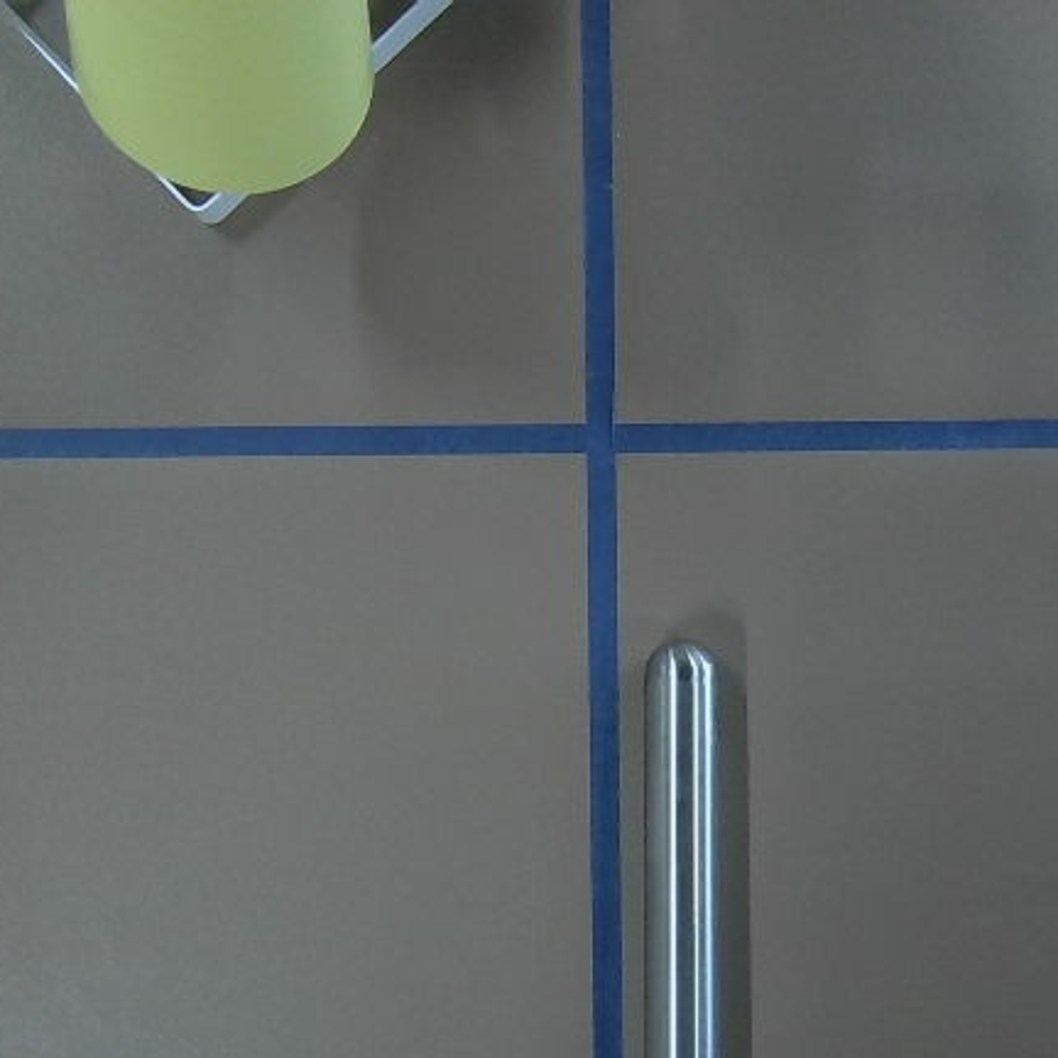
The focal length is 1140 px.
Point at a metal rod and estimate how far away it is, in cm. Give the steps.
Pixel: (679, 679)
Edges: (647, 909), (716, 909)
Apparent span = 716 - 647 = 69 px
Physical span ≈ 2.3 cm
Distance = focal length * physical span / apparent span = 1140 * 2.3 / 69 = 38.0 cm
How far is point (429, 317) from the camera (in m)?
0.380
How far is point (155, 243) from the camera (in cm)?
37.8
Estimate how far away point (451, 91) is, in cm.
37.9
